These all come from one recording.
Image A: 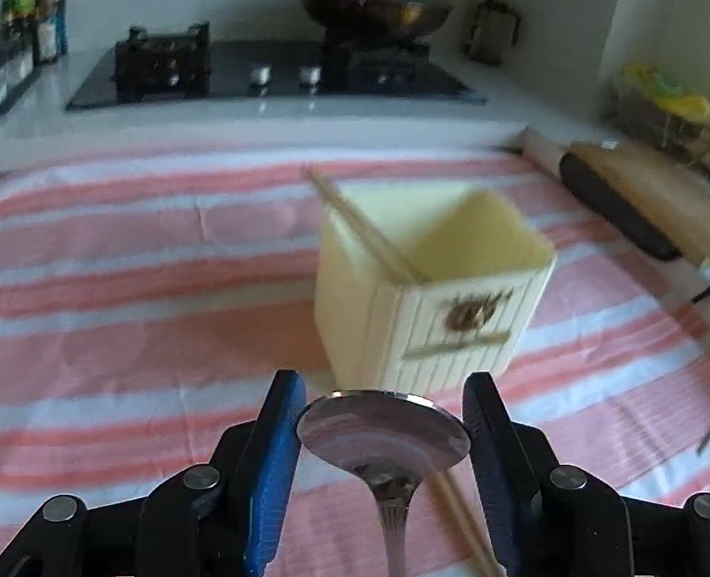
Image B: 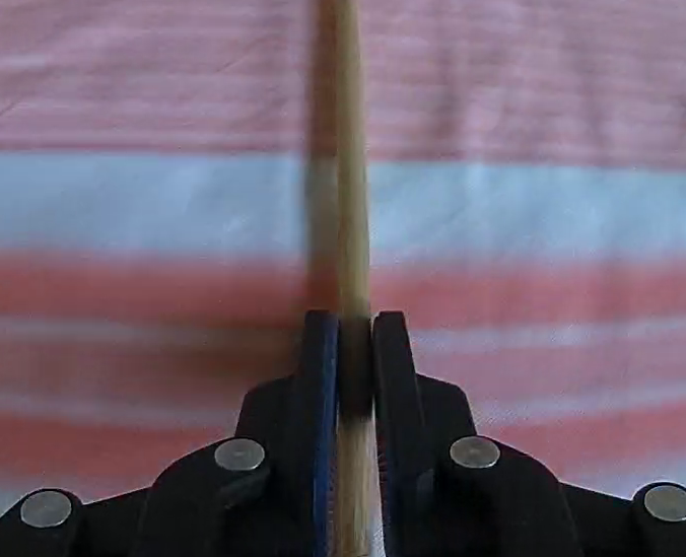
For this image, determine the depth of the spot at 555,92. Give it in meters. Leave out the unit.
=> 0.159
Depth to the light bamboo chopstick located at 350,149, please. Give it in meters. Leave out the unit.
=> 0.146
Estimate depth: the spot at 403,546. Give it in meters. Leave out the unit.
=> 0.069
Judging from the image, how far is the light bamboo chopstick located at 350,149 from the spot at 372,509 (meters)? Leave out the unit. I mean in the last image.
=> 0.081
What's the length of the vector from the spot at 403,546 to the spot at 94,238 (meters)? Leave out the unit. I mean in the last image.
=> 0.096
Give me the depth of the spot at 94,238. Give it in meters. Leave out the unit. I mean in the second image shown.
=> 0.132
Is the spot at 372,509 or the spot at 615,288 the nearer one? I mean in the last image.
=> spot at 372,509
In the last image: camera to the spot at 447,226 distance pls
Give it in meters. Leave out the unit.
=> 0.142
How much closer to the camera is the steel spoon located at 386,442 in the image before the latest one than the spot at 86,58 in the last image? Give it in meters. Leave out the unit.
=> 0.037
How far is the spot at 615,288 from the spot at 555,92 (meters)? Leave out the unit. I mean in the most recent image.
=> 0.057
